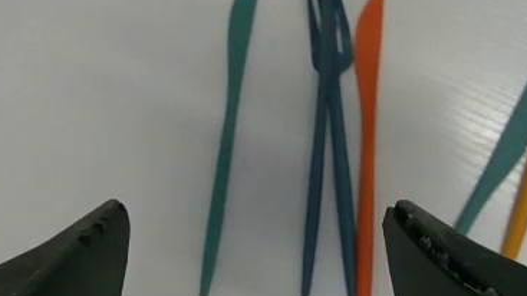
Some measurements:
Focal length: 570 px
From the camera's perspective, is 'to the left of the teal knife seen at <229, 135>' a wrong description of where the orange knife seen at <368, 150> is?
Yes.
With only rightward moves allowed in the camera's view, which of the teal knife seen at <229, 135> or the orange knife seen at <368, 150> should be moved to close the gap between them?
The teal knife.
